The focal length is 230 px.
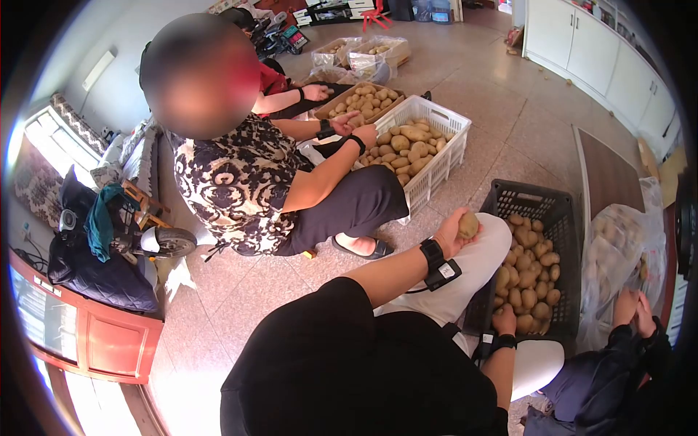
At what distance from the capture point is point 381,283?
35.9 cm

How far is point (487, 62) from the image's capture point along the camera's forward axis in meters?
1.435

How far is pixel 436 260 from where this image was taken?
397 mm

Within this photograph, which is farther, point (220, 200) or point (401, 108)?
point (401, 108)

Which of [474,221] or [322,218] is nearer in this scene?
[474,221]

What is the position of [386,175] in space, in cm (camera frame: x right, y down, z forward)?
(8.9, -12.2, 54.7)

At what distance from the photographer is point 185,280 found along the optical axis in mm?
1174

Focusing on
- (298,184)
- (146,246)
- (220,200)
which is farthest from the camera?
(146,246)

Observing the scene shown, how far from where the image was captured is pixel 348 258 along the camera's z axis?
943 mm

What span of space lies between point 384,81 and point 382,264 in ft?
4.329

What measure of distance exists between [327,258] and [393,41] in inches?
72.66

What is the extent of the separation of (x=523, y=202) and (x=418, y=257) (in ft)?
1.909

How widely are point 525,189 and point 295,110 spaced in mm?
1111

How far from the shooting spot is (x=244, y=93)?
0.418 meters

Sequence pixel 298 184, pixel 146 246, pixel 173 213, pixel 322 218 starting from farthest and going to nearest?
pixel 173 213, pixel 146 246, pixel 322 218, pixel 298 184

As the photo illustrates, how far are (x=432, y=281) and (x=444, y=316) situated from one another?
0.115m

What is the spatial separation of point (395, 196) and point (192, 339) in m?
1.381

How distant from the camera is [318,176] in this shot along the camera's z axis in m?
0.533

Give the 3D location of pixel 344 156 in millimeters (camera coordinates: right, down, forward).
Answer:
(-20, -183, 587)

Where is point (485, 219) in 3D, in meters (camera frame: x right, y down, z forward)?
(0.310, -0.011, 0.454)

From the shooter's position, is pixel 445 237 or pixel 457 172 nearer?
pixel 445 237

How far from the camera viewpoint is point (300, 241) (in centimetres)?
67.4

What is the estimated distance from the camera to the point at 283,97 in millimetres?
896
